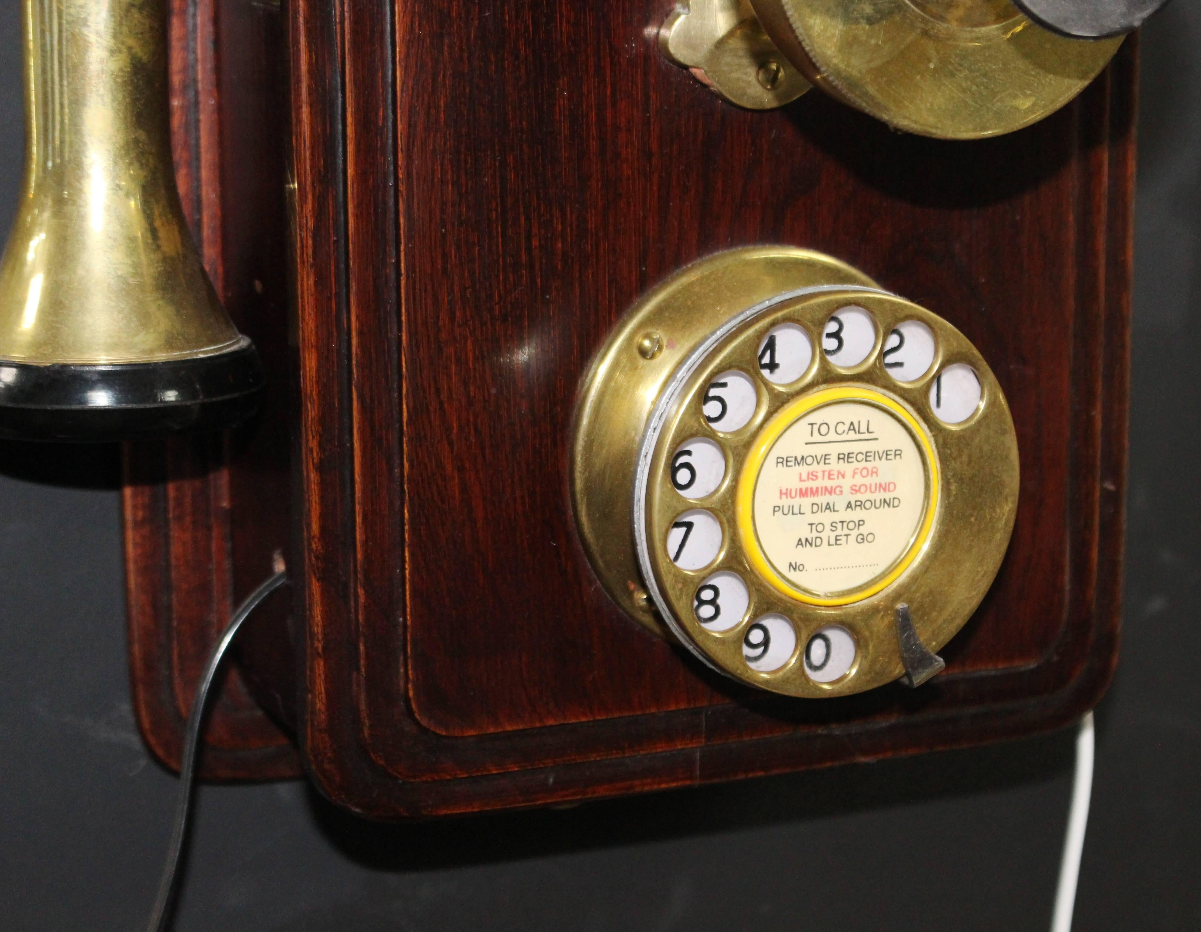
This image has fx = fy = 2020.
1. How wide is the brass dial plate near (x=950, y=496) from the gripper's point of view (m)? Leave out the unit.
0.074
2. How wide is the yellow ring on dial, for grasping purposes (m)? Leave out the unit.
0.039
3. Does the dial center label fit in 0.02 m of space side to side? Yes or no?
no
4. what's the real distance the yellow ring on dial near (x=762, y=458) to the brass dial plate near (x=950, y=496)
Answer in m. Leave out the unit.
0.039
